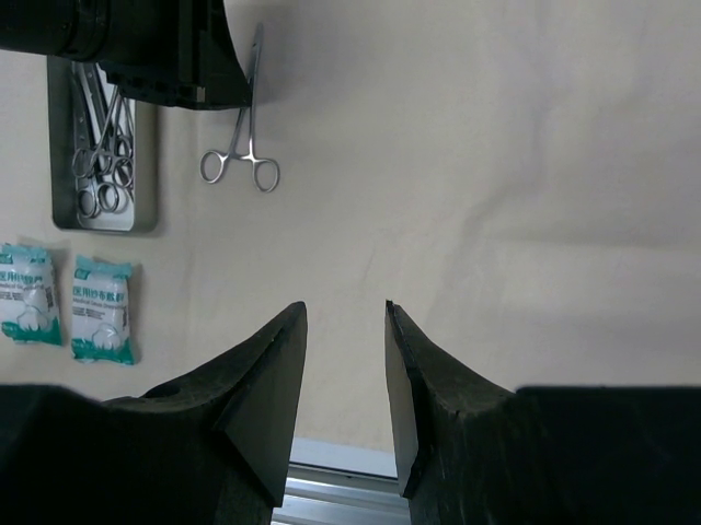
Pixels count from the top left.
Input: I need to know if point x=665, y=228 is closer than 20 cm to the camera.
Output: No
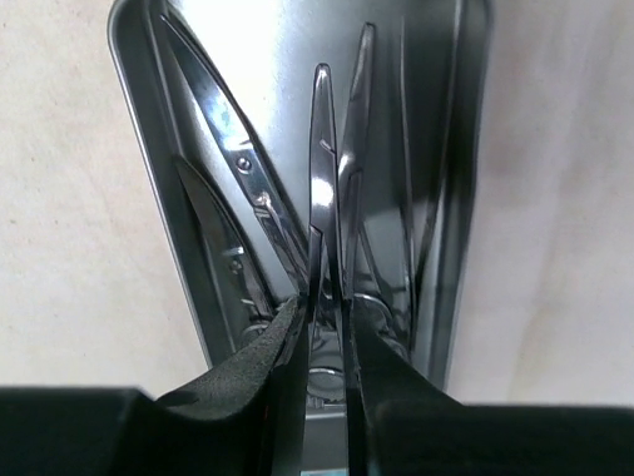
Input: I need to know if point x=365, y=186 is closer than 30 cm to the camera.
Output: Yes
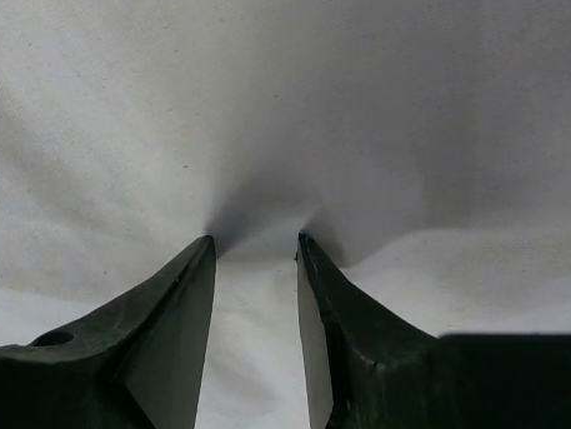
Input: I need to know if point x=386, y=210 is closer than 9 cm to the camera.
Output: No
